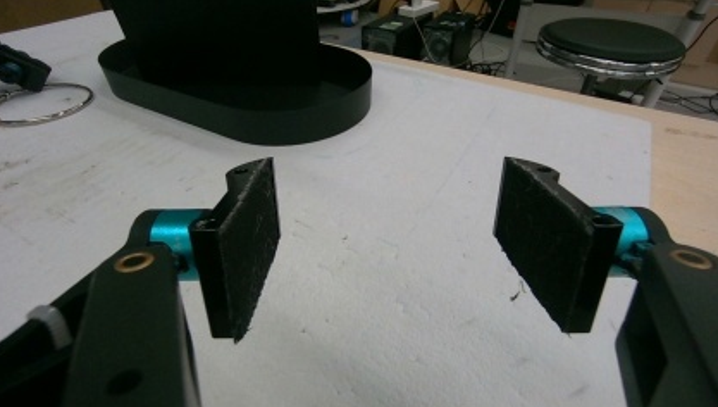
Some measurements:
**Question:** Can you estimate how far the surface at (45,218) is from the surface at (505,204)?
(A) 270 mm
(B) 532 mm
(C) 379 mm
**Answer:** (A)

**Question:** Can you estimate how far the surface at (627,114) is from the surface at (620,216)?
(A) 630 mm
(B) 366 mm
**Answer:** (B)

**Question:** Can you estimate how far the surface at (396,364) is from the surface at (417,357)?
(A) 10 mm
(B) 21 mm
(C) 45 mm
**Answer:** (A)

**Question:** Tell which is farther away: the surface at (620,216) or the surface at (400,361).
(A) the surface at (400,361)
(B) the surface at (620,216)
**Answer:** (A)

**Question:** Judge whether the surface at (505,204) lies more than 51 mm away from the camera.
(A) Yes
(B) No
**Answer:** (A)

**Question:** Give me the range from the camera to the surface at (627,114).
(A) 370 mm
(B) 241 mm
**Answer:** (A)

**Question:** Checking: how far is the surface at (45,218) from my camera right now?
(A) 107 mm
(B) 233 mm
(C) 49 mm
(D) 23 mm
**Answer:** (B)

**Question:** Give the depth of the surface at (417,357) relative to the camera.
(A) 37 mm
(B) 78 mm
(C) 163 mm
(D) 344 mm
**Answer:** (C)

